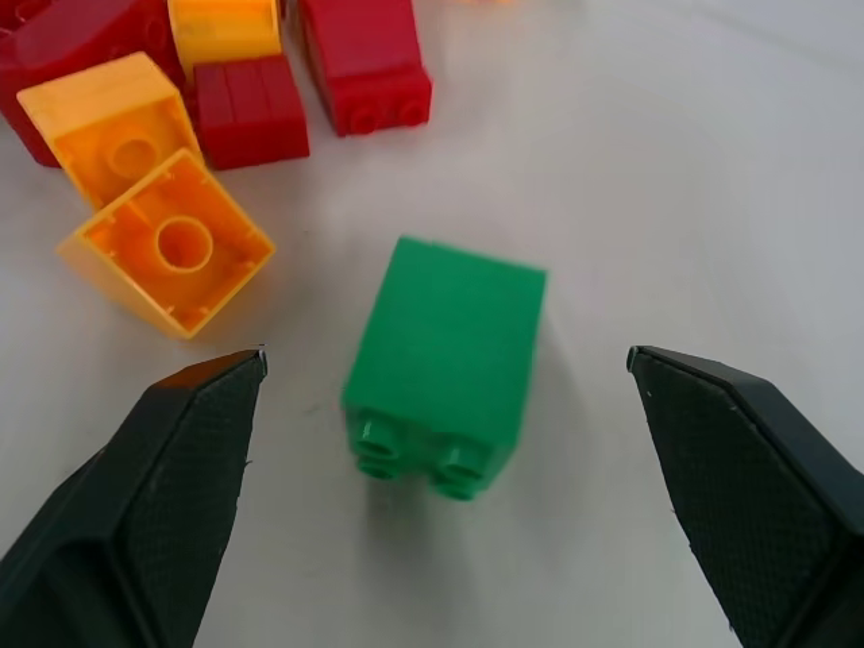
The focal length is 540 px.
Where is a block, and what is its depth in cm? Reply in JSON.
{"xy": [436, 388], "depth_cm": 10.2}
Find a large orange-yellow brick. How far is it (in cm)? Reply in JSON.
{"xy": [112, 120], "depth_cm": 12.4}
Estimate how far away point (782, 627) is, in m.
0.06
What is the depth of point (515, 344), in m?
0.11
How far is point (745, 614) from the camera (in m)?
0.07
